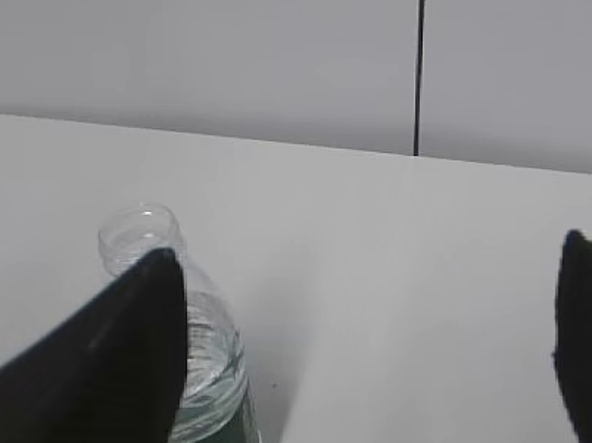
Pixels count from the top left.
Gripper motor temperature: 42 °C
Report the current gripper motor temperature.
The gripper motor temperature is 42 °C.
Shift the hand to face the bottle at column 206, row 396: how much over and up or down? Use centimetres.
left: 6.6 and down: 15.1
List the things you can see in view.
I can see a clear bottle, a white surface, a pale grey background with a thin dark vertical line, and two dark gripper fingers.
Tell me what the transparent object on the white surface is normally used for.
Holding liquids
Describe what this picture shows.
A clear, open-topped bottle stands on a plain white surface, with dark gripper fingers at the left and right edges of the view.
